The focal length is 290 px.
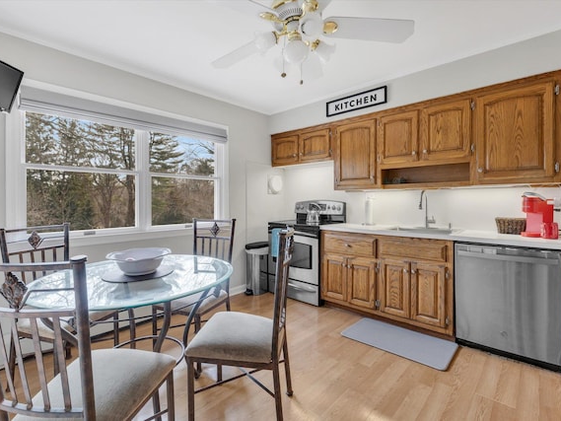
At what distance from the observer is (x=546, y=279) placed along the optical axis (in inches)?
83.2

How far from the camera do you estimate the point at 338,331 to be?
2768mm

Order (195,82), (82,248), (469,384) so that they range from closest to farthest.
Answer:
(469,384) → (82,248) → (195,82)

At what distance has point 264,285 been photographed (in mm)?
3938

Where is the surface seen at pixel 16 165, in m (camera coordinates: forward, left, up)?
(2.19, 2.09, 0.36)

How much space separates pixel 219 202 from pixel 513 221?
10.0 feet

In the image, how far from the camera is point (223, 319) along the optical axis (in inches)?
68.5

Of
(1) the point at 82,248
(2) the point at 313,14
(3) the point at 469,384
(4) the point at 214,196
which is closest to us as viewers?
(2) the point at 313,14

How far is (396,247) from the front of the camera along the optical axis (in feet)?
9.23

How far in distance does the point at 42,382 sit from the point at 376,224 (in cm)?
329

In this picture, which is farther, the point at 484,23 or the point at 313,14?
the point at 484,23

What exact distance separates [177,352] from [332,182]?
2720 mm

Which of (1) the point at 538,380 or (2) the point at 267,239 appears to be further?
(2) the point at 267,239

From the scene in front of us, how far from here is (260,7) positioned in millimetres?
1457

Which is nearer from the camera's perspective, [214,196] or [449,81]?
[449,81]

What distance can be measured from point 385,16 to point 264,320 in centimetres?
223

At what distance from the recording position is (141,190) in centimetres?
293

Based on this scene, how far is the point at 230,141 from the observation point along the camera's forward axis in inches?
147

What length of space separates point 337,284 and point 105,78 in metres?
3.14

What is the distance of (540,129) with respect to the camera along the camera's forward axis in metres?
2.29

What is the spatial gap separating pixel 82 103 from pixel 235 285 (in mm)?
2630

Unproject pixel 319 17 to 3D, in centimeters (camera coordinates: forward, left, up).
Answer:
(144, -20, 97)

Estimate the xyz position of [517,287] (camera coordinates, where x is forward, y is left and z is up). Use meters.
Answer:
(2.22, -1.78, -0.58)
